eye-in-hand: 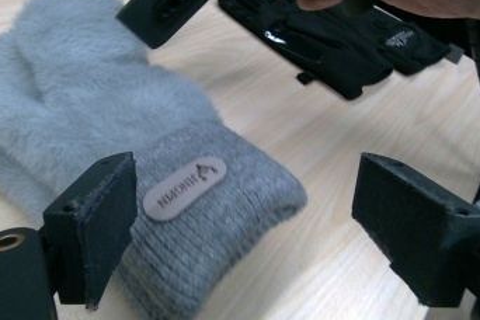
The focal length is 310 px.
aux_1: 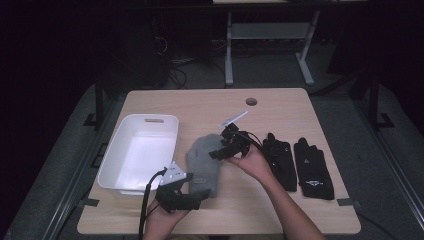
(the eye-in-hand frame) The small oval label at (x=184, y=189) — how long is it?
Approx. 4 centimetres.
